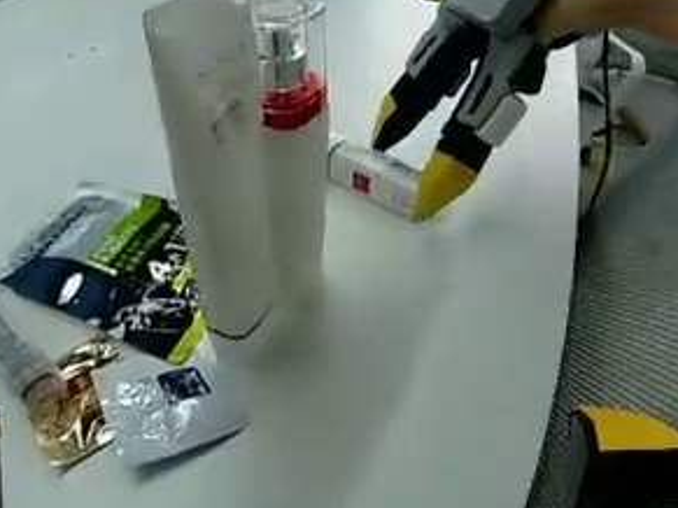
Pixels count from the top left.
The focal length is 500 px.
**Who's farther from the camera here, the surface at column 364, row 301 or the surface at column 8, row 129?
[1] the surface at column 8, row 129 [2] the surface at column 364, row 301**
[1] the surface at column 8, row 129

**the depth at the surface at column 320, row 131?
[1] 215mm [2] 451mm [3] 943mm**
[1] 215mm

**What's the depth of the surface at column 397, row 99 in this frame?
[1] 341mm [2] 497mm [3] 233mm**
[1] 341mm

